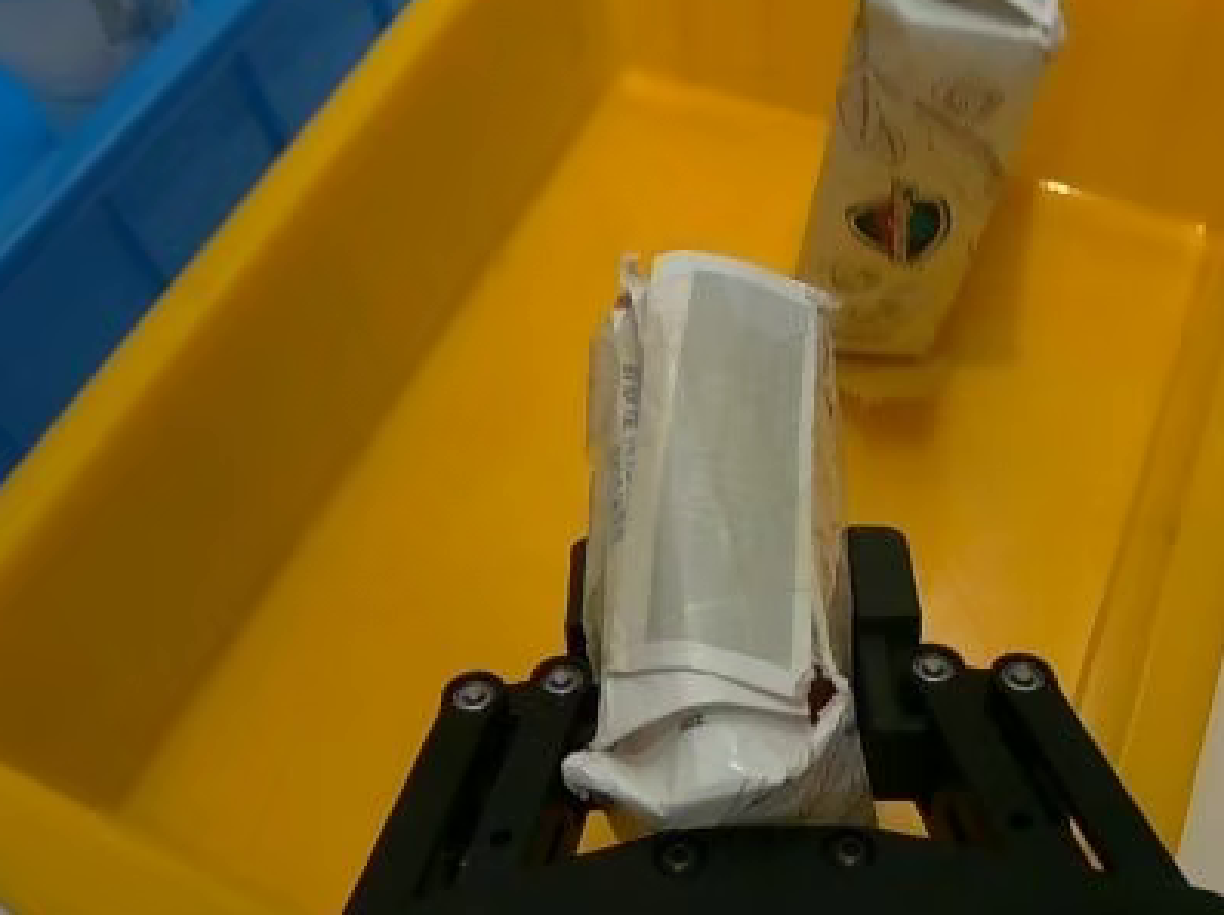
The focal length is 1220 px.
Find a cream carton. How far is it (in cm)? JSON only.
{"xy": [957, 29], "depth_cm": 18.8}
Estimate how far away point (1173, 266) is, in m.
0.281
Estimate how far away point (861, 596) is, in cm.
15.8
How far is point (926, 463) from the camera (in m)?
0.257
